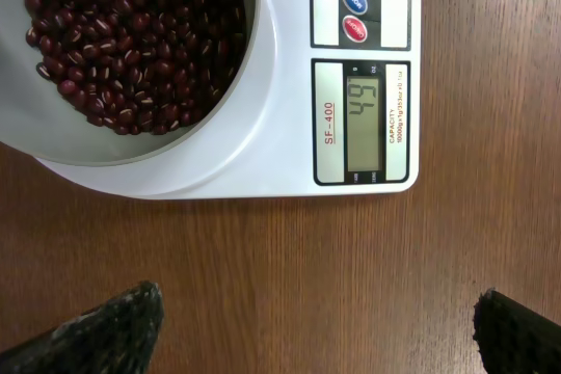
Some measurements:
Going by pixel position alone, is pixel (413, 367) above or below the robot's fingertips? below
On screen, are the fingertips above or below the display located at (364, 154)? below
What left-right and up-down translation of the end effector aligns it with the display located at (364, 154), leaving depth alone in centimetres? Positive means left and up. (-2.3, 0.5)
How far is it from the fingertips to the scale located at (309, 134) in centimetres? 11.0
